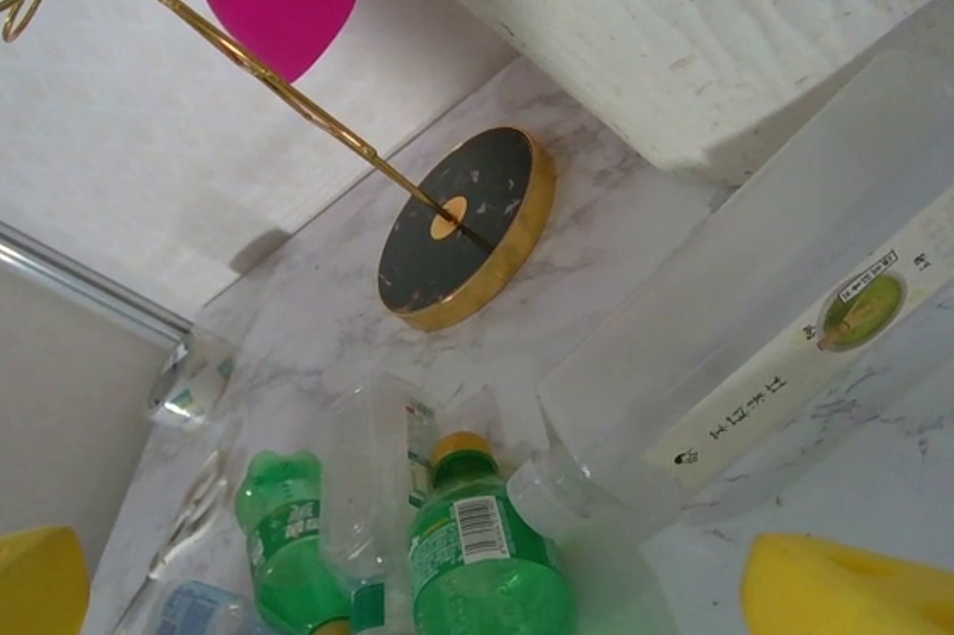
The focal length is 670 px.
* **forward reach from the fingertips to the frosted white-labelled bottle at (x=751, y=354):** 0.115 m
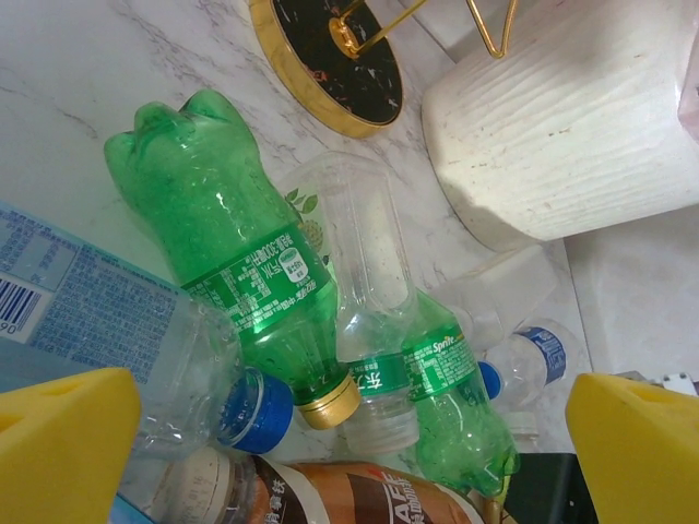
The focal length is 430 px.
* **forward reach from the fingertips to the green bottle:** 0.079 m
